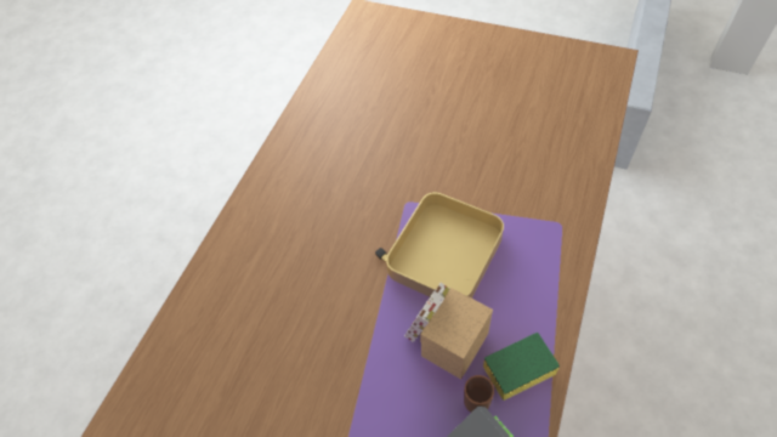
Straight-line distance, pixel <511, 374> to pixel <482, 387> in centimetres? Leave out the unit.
5.7
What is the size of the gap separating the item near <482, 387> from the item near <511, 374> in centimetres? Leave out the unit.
1.5
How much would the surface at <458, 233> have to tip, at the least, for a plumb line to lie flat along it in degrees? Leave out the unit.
90
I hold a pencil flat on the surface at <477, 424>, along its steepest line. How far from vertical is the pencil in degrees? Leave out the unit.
66
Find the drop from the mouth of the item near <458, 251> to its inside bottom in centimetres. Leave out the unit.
3.9
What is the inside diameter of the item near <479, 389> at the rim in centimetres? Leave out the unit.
4.4
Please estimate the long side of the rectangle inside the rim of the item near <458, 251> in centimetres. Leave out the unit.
19.9
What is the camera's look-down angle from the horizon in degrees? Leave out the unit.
56
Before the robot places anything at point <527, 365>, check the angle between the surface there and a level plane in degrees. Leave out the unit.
0
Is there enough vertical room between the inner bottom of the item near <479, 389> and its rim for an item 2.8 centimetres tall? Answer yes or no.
yes
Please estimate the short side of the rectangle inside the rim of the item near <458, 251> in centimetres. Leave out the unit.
17.2
